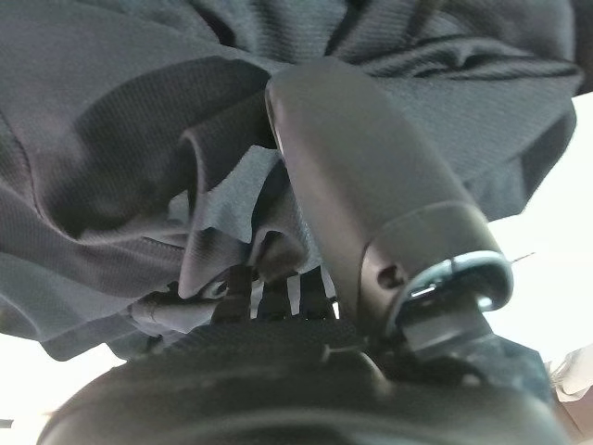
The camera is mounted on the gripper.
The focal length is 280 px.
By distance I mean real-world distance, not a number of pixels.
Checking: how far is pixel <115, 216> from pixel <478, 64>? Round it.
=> 0.17 m.
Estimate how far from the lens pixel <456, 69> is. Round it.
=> 0.13 m.
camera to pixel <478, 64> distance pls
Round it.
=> 0.13 m.
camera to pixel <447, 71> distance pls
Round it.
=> 0.12 m.
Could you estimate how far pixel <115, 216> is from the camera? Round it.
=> 0.13 m.
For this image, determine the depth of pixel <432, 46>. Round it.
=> 0.12 m.
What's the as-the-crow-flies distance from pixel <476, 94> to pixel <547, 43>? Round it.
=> 0.05 m.
